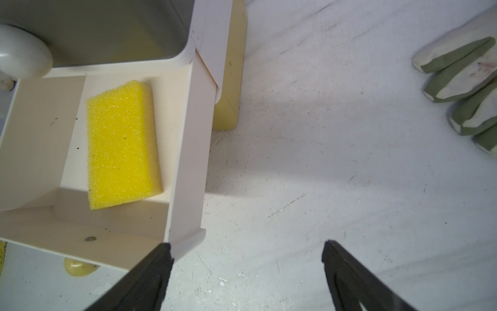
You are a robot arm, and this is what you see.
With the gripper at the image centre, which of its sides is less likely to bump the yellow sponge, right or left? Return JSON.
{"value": "right"}

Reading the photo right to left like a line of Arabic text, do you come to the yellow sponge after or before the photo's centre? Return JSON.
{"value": "after"}

